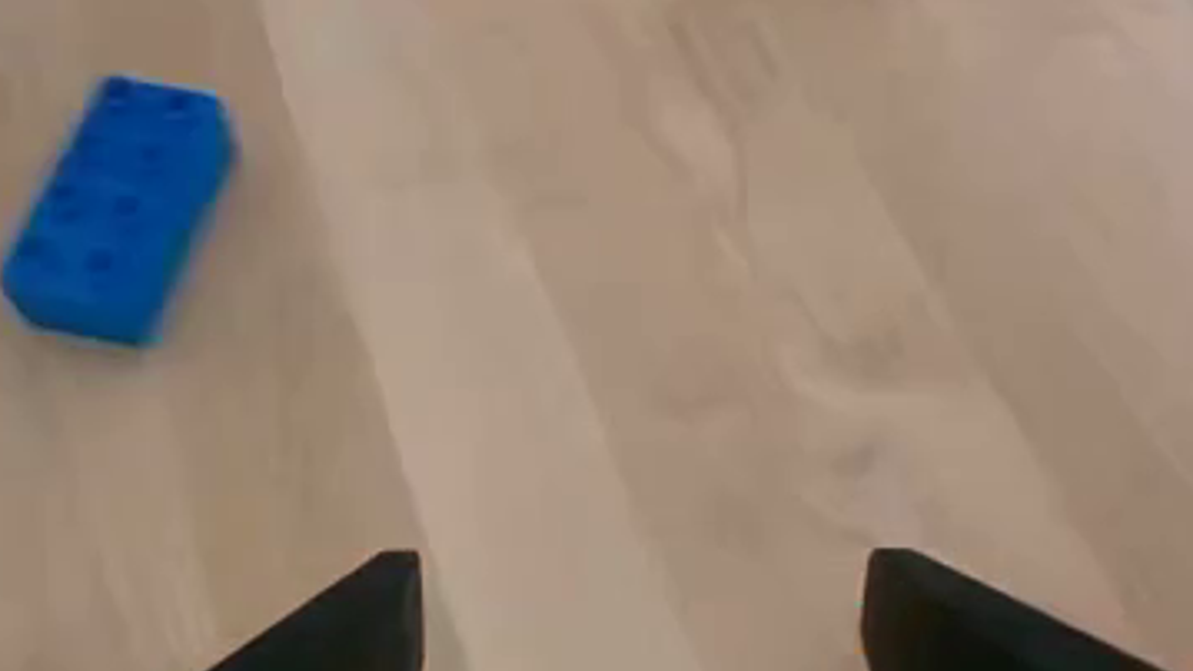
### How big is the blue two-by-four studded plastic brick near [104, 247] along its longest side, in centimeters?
6.3cm

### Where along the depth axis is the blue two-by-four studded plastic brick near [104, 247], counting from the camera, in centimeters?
23.8cm

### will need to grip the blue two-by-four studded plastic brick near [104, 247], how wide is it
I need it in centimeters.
3.4cm

